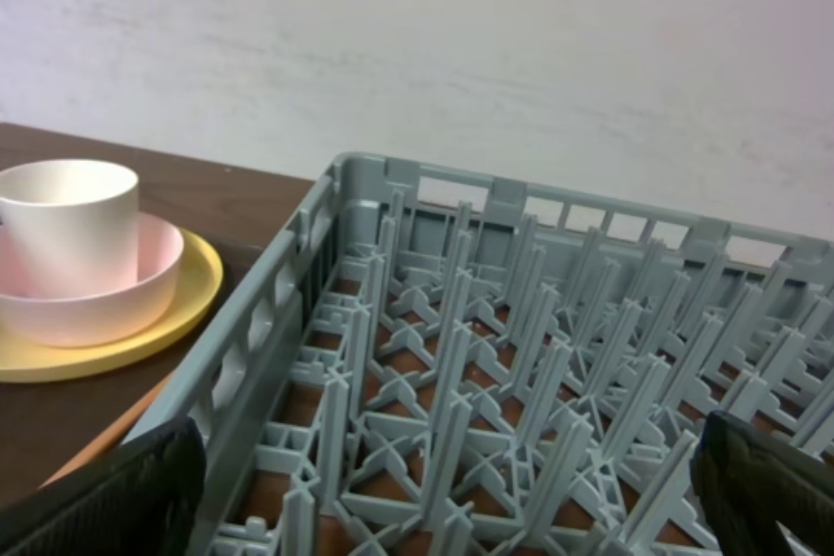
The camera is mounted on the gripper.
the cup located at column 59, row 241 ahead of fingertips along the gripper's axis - 7.9 inches
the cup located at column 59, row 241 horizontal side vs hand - left
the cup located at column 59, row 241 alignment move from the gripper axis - left 8.9 inches / down 1.2 inches
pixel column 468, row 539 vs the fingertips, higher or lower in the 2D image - lower
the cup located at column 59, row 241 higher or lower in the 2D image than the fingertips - higher
